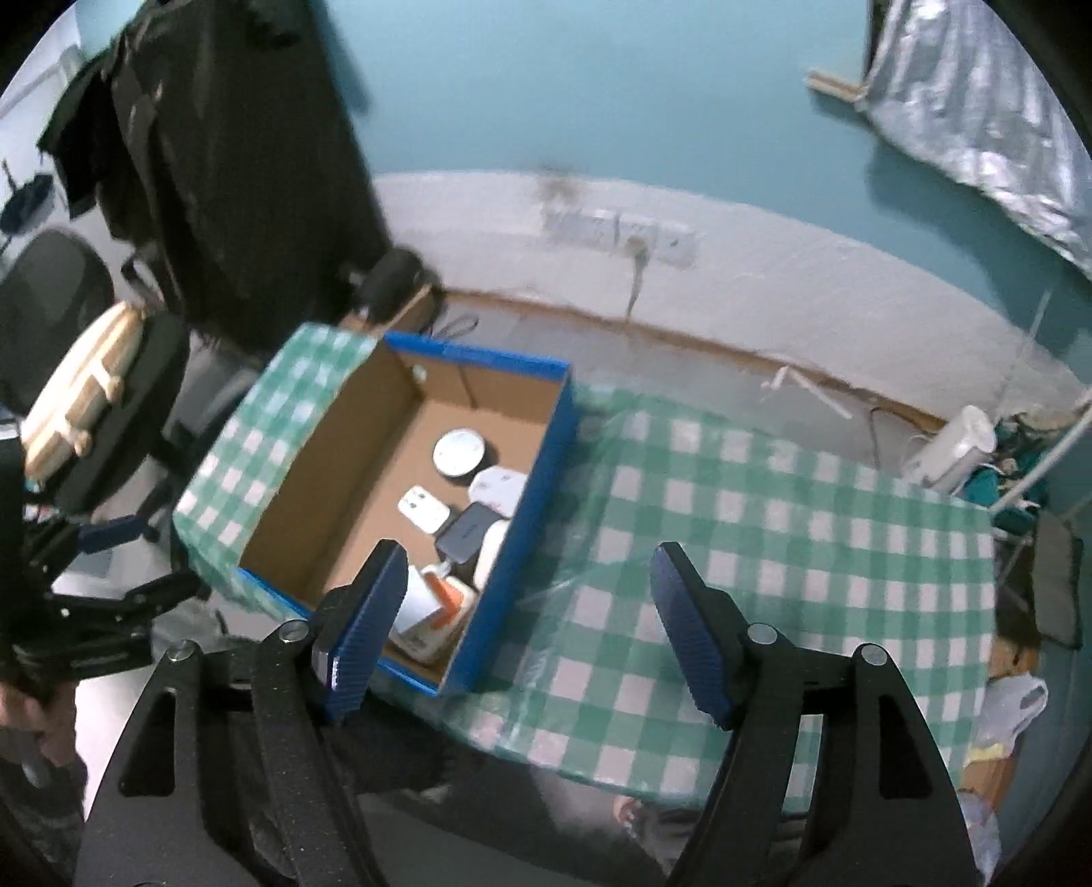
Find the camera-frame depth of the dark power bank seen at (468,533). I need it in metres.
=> Approximately 0.392 metres.
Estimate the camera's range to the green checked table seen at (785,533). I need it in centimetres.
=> Approximately 39.4 centimetres.
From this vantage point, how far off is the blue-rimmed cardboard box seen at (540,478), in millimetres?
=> Approximately 375 millimetres.
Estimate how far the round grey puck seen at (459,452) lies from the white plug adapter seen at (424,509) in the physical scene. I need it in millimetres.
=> Approximately 89 millimetres.
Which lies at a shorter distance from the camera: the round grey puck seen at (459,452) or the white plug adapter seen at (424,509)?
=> The white plug adapter.
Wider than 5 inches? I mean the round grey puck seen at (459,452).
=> No.
